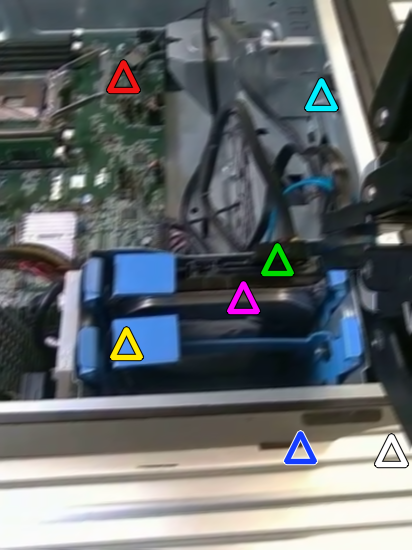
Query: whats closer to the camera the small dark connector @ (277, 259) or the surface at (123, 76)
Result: The small dark connector @ (277, 259).
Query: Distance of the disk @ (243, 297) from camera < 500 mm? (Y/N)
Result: Y.
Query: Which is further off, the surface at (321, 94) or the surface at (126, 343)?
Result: The surface at (321, 94).
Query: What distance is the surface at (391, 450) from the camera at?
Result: 309 mm.
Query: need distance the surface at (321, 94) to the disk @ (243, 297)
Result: 158 mm.
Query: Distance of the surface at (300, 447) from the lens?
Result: 310 mm.
